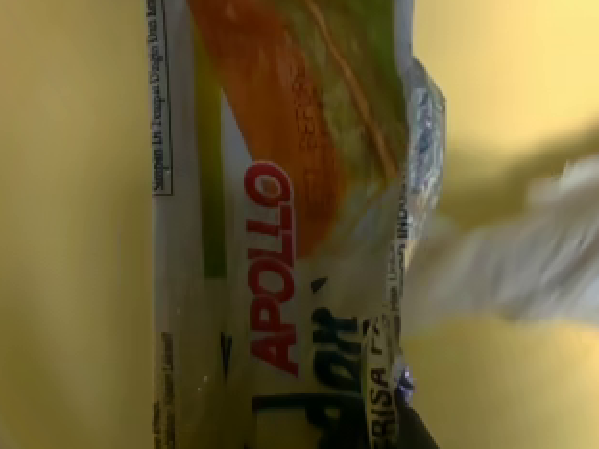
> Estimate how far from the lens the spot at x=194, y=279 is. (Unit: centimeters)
8.9 cm
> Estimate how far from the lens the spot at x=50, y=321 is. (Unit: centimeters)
13.1 cm
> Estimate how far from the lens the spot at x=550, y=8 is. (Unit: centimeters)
12.5 cm
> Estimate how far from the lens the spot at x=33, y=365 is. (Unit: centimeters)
12.8 cm
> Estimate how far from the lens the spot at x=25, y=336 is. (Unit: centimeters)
12.9 cm
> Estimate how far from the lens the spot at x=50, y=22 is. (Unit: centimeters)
13.6 cm
